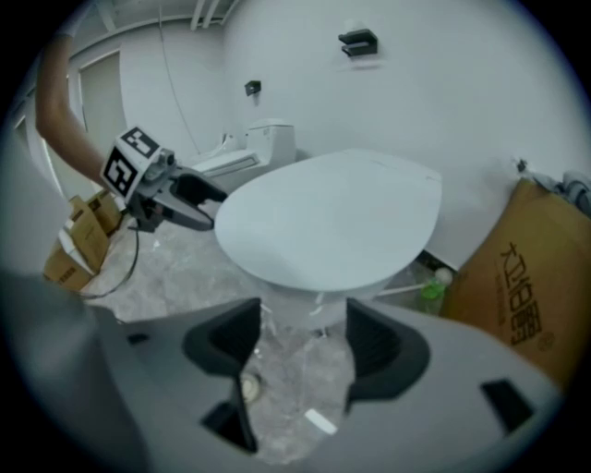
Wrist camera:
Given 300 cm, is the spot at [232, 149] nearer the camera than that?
yes
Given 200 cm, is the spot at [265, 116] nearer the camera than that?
yes
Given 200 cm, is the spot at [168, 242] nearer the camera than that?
yes
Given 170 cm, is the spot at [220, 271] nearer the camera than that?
yes
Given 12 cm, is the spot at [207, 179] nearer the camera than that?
no
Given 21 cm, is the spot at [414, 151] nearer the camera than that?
no
